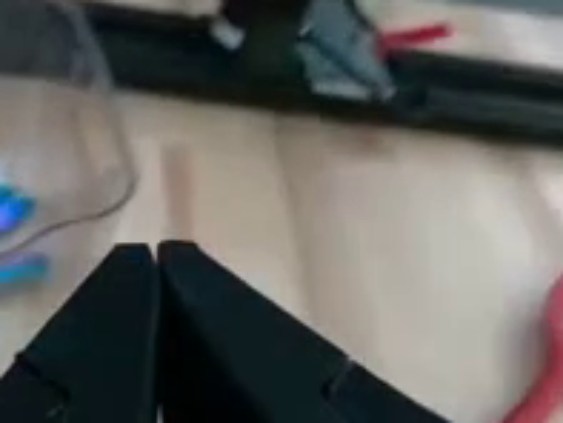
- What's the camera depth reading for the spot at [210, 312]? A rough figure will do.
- About 9 centimetres
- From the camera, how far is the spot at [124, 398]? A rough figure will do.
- About 7 centimetres
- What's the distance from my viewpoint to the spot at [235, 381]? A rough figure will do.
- About 7 centimetres
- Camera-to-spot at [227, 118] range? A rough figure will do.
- About 57 centimetres
